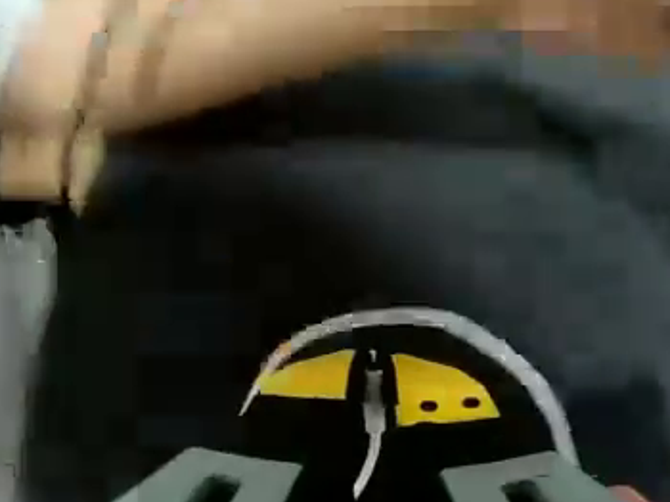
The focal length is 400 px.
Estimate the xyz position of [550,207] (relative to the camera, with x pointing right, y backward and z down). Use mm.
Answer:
(102, -172, -17)

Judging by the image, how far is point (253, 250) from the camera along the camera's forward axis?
17.9cm

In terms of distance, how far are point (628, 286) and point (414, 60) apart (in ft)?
0.57

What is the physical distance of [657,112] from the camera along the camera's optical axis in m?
0.19

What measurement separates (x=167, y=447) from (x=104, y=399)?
38mm

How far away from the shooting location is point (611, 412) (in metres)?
0.13

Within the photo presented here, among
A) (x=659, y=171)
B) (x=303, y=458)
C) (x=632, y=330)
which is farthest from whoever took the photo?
(x=659, y=171)

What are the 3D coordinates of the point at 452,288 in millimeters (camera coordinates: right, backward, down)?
(48, -163, 17)

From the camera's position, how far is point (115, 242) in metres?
0.19

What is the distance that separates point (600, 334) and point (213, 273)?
0.17 m

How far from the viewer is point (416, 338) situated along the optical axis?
0.504 ft

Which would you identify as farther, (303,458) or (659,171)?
(659,171)

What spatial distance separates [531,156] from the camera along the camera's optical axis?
18.4 centimetres

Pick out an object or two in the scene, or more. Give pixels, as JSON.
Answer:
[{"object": "white wire", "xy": [372, 405]}]

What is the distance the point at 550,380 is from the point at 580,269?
0.05 metres

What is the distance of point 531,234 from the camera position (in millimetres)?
168

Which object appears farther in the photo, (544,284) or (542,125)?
(542,125)

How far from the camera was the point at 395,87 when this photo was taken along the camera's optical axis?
210mm
